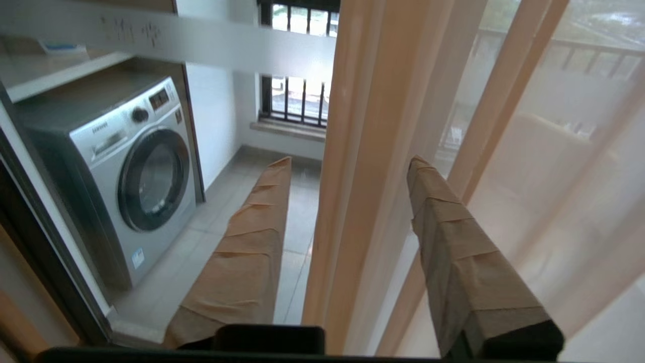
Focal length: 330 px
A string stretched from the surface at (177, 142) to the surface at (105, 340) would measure 81.3 cm.
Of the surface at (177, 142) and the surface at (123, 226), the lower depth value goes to the surface at (123, 226).
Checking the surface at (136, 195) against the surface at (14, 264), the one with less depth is the surface at (14, 264).
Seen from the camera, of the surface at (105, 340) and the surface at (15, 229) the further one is the surface at (105, 340).
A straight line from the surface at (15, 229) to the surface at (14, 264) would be 12.8 cm long.
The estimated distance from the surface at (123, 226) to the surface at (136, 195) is 12.6 cm.
